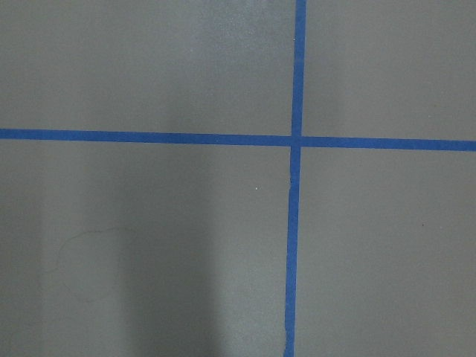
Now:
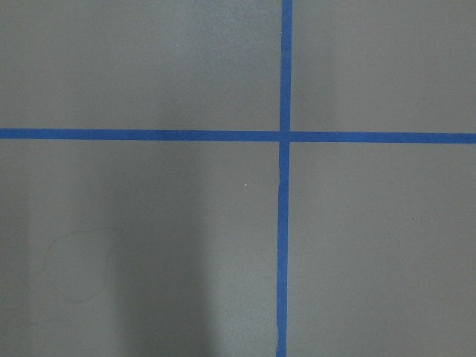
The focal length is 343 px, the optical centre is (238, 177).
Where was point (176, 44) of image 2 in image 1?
[190, 49]
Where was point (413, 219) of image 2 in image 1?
[423, 225]
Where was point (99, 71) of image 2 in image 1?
[114, 74]
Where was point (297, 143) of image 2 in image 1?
[308, 148]
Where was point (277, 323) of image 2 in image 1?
[285, 326]
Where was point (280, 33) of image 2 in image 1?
[293, 39]
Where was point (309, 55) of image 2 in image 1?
[321, 61]
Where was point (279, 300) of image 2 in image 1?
[287, 304]
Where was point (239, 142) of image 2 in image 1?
[251, 146]
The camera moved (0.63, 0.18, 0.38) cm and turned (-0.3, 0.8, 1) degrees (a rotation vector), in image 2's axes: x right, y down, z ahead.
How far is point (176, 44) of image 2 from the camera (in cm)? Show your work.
Same point in image 1: (190, 49)
Lens distortion: small
With the camera's turn undone = (190, 49) rotated by (0.3, -0.8, -1) degrees = (183, 48)
Disparity in x = 183 - 176 = 7 px, too small to triangulate
Depth by eye ~ 33.0 cm
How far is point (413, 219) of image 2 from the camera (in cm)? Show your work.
Same point in image 1: (423, 225)
Lens distortion: small
With the camera's turn undone = (423, 225) rotated by (0.3, -0.8, -1) degrees = (418, 220)
Disparity in x = 418 - 413 = 5 px, too small to triangulate
Depth by eye ~ 33.6 cm
